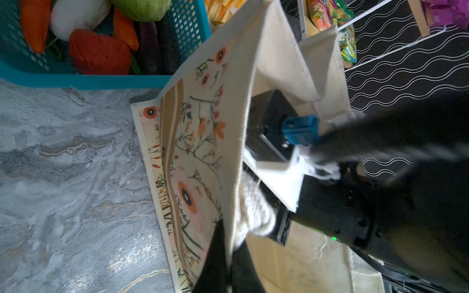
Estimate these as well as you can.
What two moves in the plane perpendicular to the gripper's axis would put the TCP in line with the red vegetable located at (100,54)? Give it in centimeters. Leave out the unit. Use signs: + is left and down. 17.9, -8.2
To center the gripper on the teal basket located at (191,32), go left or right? left
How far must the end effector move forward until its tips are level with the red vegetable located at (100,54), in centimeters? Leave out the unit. 19.4
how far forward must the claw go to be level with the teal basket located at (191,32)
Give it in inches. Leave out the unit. 12.1
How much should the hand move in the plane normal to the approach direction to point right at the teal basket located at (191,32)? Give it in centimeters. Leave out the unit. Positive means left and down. 7.0, -11.5
